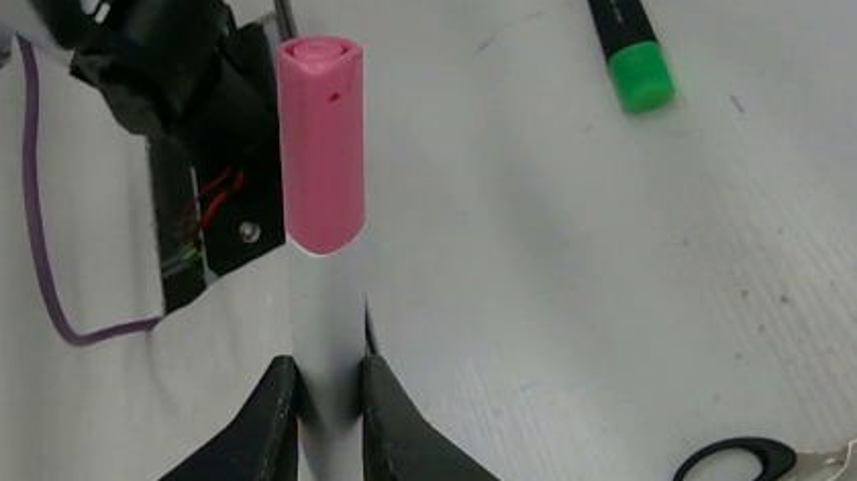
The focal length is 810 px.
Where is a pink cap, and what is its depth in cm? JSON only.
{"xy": [321, 70], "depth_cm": 10.9}
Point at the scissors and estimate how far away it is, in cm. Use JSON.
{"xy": [784, 467], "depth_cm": 31.5}
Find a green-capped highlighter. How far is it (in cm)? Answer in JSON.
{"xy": [635, 58], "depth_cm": 41.5}
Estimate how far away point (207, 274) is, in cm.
51.5
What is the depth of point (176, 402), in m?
0.48
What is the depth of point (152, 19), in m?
0.42
